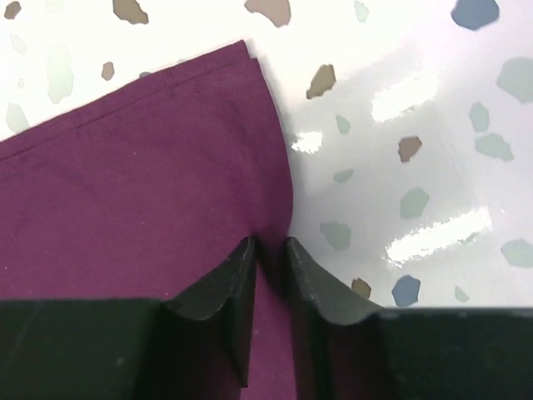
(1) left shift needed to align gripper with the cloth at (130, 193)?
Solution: yes
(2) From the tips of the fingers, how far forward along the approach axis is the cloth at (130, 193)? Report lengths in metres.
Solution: 0.021 metres
